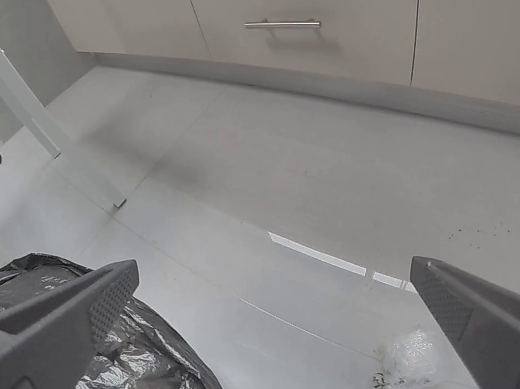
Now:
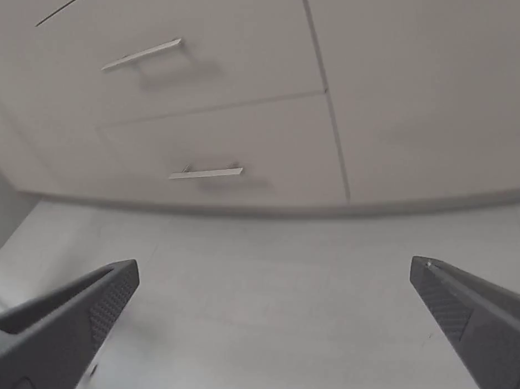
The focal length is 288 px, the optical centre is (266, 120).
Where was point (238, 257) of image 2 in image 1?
[286, 125]
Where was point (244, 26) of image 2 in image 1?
out of view
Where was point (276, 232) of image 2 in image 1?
[327, 111]
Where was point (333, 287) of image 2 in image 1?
[374, 165]
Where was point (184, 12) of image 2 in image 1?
out of view
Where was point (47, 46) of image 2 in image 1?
out of view
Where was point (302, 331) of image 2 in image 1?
[336, 197]
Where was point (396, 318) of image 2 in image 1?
[429, 206]
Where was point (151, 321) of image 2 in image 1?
[189, 167]
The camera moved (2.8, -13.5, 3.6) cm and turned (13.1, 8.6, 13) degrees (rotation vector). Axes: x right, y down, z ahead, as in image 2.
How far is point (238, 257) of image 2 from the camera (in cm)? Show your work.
In image 1: (286, 125)
Lens distortion: too large to triangulate
Depth by eye ≈ 56.9 cm
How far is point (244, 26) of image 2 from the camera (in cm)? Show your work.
In image 1: out of view, so can't triangulate
Depth by eye ≈ 32.9 cm
